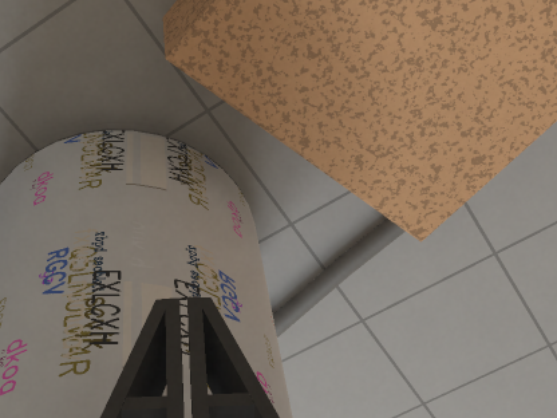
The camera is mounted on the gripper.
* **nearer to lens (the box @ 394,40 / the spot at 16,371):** The spot at 16,371
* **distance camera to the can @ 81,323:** 141 millimetres
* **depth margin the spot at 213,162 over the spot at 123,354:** 67 millimetres
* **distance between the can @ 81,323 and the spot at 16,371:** 13 millimetres
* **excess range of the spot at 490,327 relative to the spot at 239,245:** 66 millimetres
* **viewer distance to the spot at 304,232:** 224 millimetres
